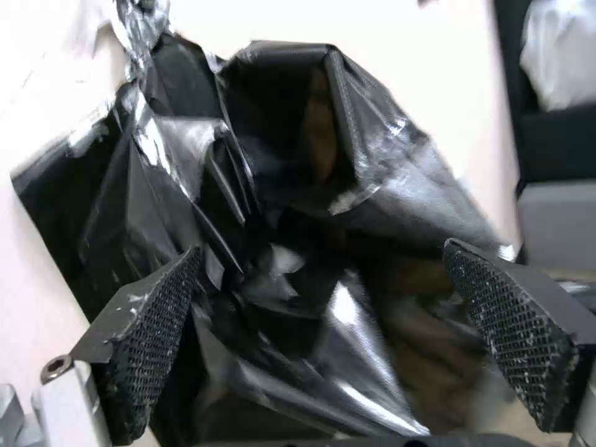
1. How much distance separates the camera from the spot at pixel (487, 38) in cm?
45
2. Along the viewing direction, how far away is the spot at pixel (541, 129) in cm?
49
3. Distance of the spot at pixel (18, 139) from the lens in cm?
26
